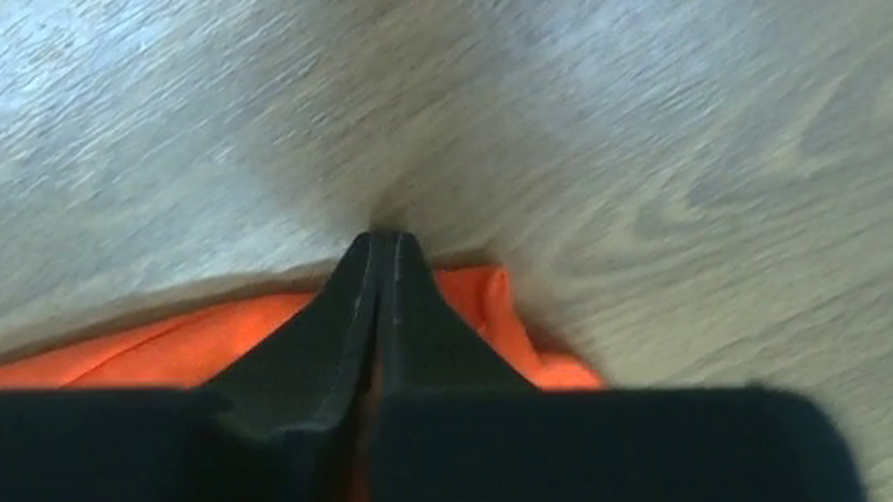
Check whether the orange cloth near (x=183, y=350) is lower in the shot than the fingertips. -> yes
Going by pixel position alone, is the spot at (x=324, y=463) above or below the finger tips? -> below
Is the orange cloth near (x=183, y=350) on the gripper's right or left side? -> left
